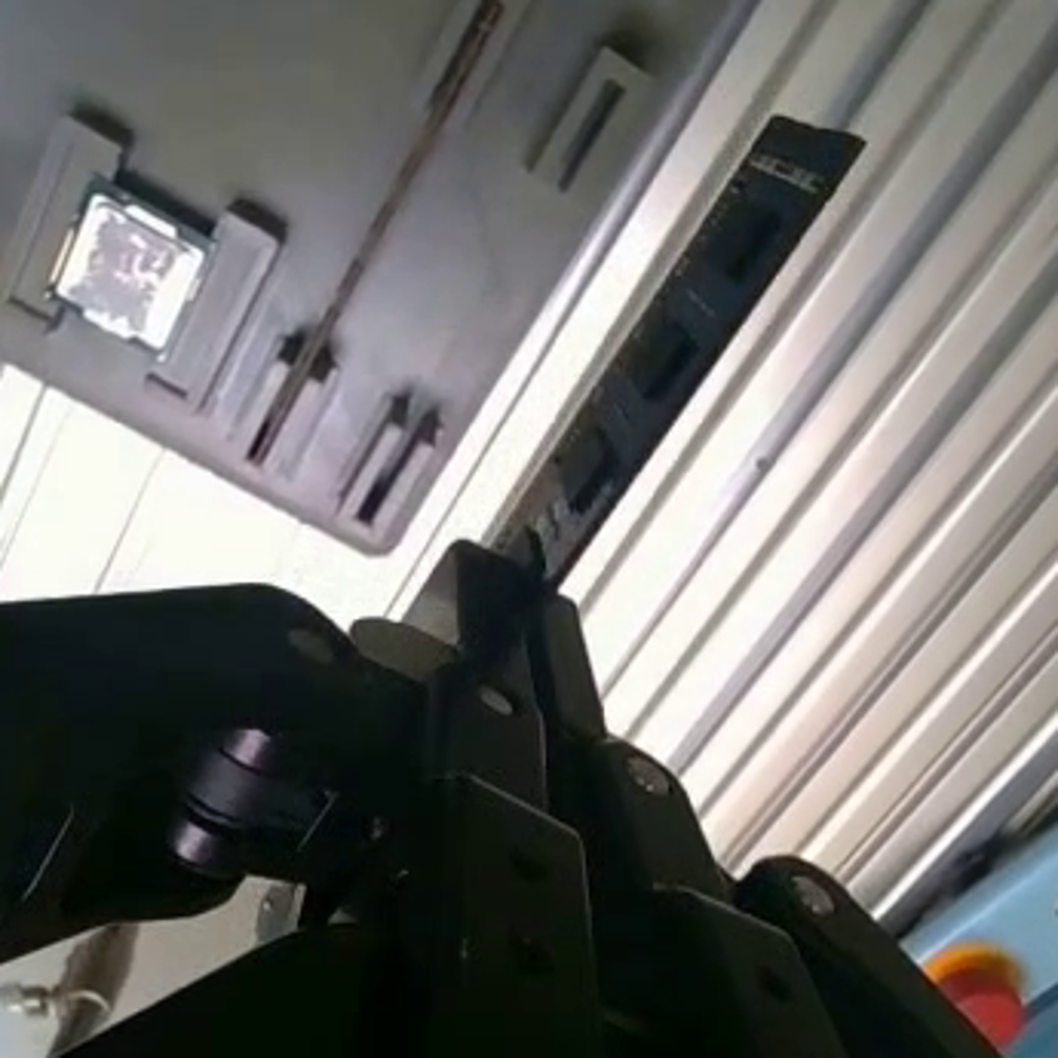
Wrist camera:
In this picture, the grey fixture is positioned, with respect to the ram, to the left.
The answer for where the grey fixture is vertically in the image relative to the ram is up.
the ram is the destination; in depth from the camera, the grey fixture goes closer
